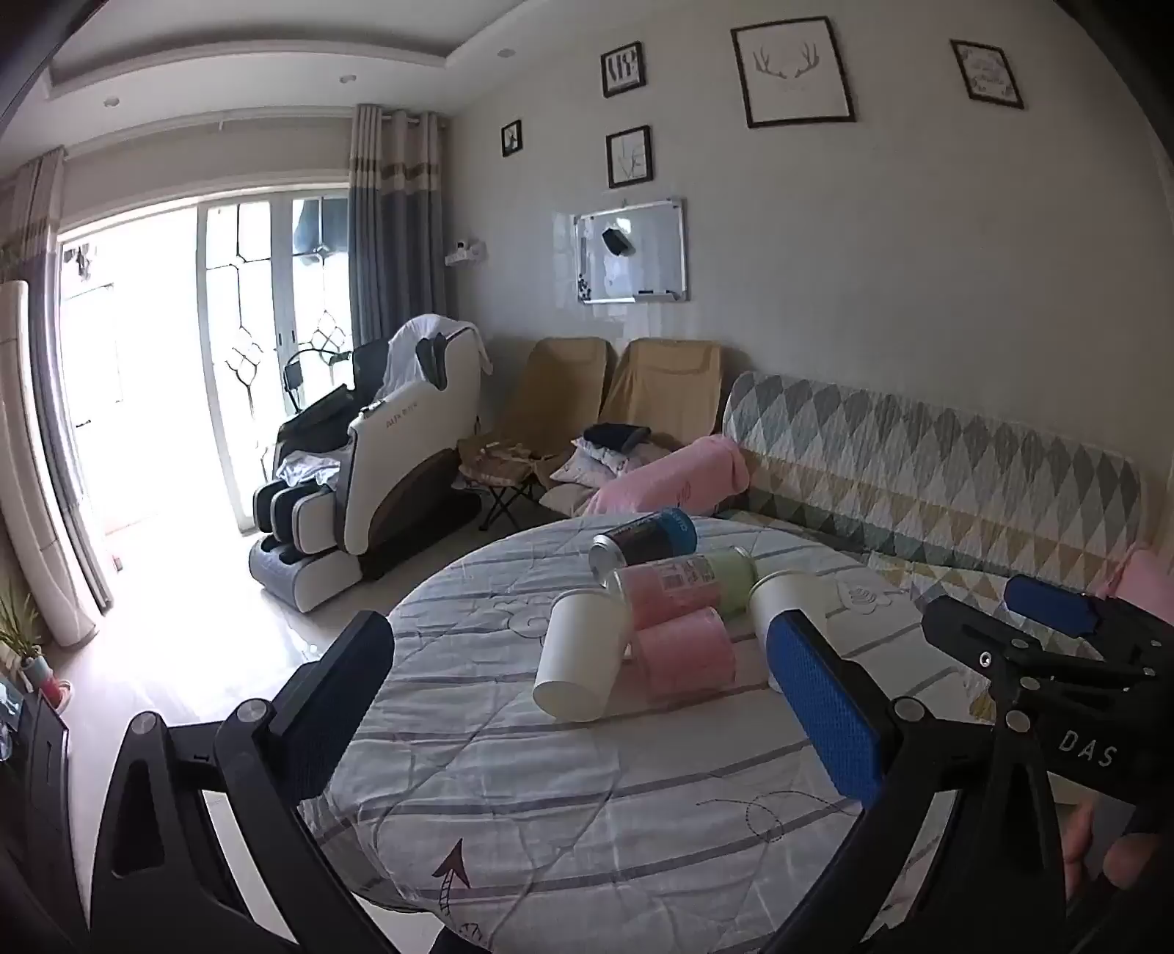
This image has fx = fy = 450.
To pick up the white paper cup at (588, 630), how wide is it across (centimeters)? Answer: Somewhere near 5.6 cm.
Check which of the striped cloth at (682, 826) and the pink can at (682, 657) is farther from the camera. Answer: The pink can.
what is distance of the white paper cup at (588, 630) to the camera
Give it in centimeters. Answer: It's 31.1 cm away.
